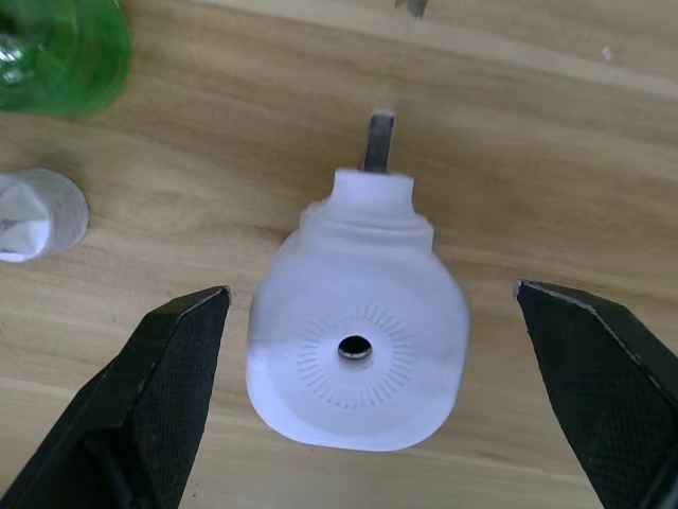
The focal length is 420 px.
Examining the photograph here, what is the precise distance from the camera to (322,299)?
9.2 centimetres

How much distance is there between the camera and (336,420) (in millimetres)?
99

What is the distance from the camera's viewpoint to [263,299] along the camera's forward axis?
97 mm

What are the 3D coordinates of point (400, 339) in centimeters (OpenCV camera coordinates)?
(1.4, 1.9, 9.4)

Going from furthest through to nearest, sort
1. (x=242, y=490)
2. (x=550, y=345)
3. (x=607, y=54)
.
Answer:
(x=242, y=490) → (x=607, y=54) → (x=550, y=345)

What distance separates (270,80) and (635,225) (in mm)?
130

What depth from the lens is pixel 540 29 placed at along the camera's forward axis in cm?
12.2

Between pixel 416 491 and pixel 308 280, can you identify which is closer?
pixel 308 280

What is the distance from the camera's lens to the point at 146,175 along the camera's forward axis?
0.137m

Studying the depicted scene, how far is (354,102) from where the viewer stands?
0.128 m

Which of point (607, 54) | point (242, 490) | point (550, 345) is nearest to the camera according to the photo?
point (550, 345)

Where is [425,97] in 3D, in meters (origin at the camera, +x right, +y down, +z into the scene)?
(0.026, -0.048, 0.128)

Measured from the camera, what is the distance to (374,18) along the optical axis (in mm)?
121

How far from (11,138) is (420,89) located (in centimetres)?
13.4

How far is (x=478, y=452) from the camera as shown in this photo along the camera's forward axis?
170 millimetres

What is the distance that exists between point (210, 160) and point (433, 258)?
8.0cm

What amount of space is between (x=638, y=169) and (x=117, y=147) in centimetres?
17.1

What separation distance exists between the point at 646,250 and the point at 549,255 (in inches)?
1.35

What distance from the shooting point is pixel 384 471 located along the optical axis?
173 mm

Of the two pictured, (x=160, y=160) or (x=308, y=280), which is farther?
(x=160, y=160)

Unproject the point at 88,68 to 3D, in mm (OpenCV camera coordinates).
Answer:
(-65, -48, 106)

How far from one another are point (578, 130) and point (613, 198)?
27 mm

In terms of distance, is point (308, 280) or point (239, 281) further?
point (239, 281)
